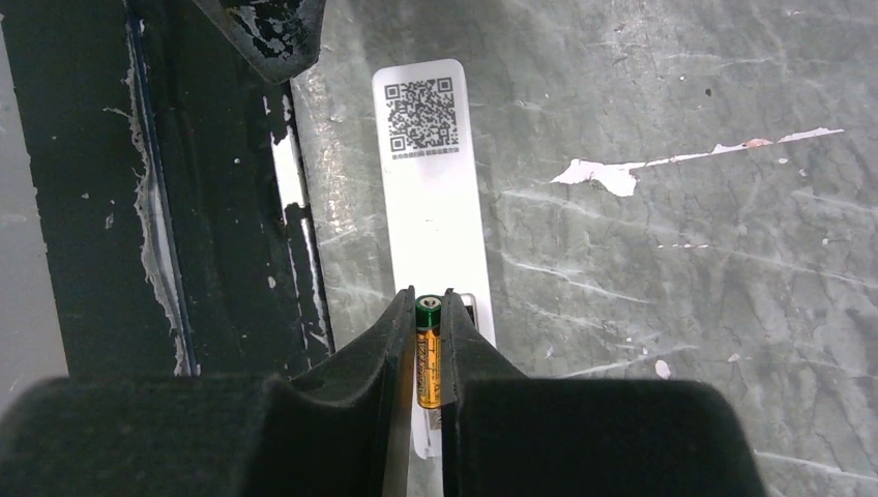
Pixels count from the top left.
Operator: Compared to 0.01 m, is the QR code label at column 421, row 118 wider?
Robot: Yes.
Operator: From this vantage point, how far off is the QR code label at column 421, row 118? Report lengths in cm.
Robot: 16.6 cm.
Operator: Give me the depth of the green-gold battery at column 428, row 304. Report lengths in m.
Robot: 0.146 m.
